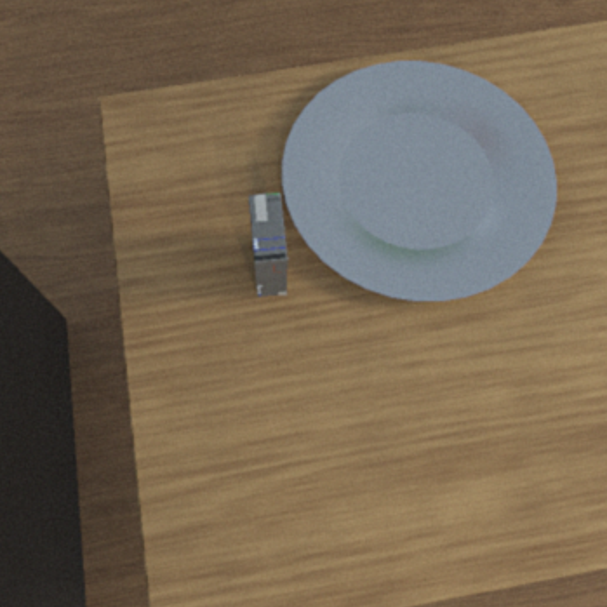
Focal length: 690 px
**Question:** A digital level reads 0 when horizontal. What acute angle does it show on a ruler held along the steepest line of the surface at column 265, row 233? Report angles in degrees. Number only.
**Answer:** 0

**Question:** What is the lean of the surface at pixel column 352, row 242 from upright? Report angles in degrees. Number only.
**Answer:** 77

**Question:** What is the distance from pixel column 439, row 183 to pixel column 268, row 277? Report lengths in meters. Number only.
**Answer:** 0.199

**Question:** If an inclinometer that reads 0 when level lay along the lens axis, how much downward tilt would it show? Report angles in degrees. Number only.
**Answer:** 71

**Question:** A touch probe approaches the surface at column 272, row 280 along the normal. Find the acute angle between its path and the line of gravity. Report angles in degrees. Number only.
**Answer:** 90

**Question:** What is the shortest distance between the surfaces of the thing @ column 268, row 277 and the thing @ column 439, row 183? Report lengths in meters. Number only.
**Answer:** 0.013

